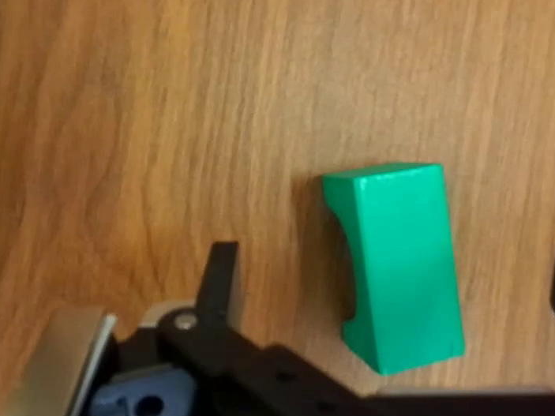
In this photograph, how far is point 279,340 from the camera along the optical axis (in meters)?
0.20

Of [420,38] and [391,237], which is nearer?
[391,237]

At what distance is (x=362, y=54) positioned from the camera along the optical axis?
0.665 ft

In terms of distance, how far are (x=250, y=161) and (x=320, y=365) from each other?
0.08 m

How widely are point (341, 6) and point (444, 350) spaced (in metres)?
0.12

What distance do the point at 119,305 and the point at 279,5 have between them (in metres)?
0.11

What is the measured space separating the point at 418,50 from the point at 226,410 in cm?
15.4

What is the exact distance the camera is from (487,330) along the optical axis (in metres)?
0.22

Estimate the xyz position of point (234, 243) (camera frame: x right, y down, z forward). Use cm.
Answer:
(-1.1, 0.9, 15.5)

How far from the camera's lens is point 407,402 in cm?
9.3

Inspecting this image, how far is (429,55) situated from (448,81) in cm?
1.2

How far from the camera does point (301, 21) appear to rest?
197mm

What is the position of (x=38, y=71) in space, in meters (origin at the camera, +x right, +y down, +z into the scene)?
(-0.073, -0.042, 0.179)

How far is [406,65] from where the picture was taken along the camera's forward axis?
206 mm

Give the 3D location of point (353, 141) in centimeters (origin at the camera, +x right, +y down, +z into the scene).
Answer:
(2.7, -2.4, 20.4)

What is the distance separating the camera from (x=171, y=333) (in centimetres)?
11.2

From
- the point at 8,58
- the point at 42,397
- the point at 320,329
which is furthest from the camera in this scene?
the point at 320,329

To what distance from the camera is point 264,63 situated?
19.5cm

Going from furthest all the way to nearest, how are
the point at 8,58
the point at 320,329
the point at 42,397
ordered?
1. the point at 320,329
2. the point at 8,58
3. the point at 42,397

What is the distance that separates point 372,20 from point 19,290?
5.79 inches

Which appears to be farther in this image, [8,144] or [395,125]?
[395,125]

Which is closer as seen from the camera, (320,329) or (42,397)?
(42,397)

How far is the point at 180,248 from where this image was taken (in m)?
0.19
